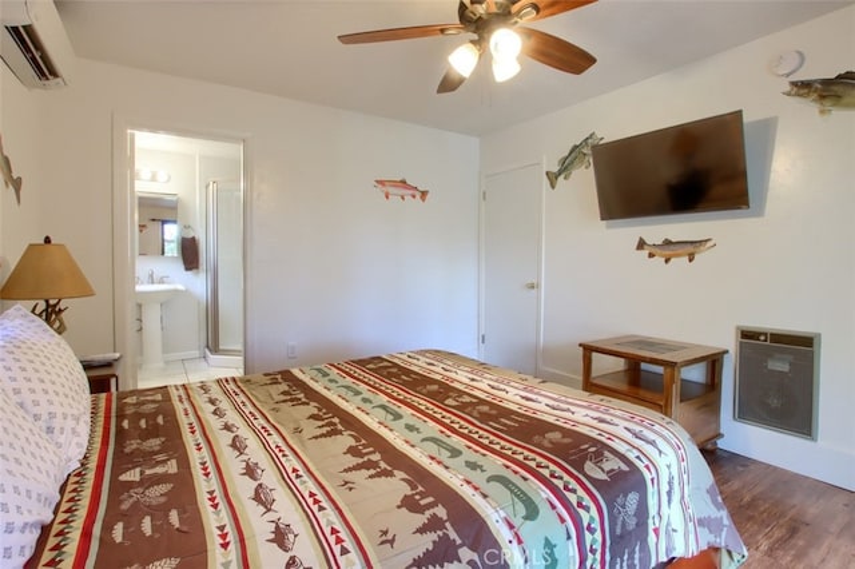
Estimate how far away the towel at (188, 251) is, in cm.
484.4
